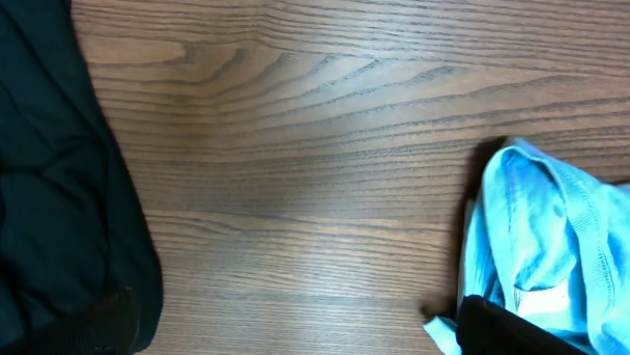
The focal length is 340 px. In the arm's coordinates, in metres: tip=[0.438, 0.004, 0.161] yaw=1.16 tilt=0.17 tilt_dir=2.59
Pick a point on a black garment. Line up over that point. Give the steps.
Black garment: pixel (29, 156)
Spot straight below the gripper: (293, 170)
Gap right in the picture: about -0.189 m
Gap up in the picture: about 0.013 m
Picture right, in the arm's axes = (cos(yaw), sin(yaw)) = (cos(1.16), sin(1.16)) = (0.399, 0.917)
Picture up, in the arm's axes = (-sin(yaw), cos(yaw)) = (-0.917, 0.399)
Move = gap right * picture right + gap up * picture up = -0.189 * (0.399, 0.917) + 0.013 * (-0.917, 0.399) = (-0.087, -0.168) m
Target = tip + move = (0.438, 0.004) + (-0.087, -0.168) = (0.351, -0.164) m
Distance to move = sqrt((-0.087)^2 + (-0.168)^2) = 0.189 m
Lined up to begin with (within 0.02 m)? 0.189 >= 0.02, so no
